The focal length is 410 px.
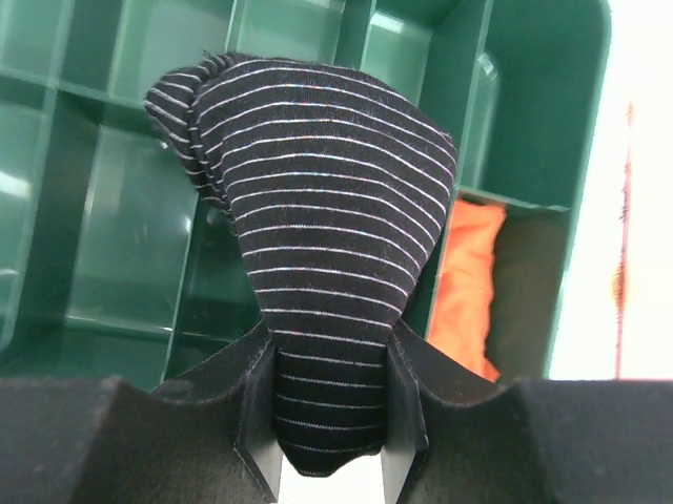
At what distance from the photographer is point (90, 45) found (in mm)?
185

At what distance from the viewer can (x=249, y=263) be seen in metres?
0.103

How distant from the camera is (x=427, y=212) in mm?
115

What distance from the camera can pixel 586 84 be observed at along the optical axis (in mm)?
213

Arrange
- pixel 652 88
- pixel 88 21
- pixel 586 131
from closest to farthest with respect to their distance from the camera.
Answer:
pixel 88 21, pixel 586 131, pixel 652 88

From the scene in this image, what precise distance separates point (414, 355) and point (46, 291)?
0.178 meters

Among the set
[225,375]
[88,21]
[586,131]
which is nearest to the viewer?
[225,375]

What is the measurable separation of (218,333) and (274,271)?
15.4 centimetres

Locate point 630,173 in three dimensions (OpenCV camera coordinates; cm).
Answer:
(22.6, -6.4, 31.4)

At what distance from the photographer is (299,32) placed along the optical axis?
0.786 feet

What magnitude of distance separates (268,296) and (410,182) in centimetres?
4.8

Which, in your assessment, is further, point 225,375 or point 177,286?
point 177,286

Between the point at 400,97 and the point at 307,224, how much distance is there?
0.044 metres

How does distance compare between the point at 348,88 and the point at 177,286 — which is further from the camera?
the point at 177,286

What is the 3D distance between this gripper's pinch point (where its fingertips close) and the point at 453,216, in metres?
0.105

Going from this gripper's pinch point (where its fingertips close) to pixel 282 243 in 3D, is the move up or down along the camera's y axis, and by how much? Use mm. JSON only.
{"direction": "up", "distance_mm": 22}

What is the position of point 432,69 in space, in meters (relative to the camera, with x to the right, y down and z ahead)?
(0.059, -0.115, 0.252)

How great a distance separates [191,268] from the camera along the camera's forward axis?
9.01 inches

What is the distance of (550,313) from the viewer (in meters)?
0.210

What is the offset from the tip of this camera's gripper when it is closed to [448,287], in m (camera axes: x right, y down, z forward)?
(0.059, -0.003, 0.066)

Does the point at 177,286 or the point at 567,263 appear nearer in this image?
the point at 567,263

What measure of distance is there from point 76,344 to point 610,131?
0.382 metres

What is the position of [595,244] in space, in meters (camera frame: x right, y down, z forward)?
(0.199, -0.010, 0.314)

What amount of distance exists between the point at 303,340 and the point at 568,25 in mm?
237

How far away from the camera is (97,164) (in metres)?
0.217

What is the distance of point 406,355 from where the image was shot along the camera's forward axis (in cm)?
9.2

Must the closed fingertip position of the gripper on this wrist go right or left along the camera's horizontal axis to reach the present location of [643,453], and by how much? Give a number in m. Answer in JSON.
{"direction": "right", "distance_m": 0.025}
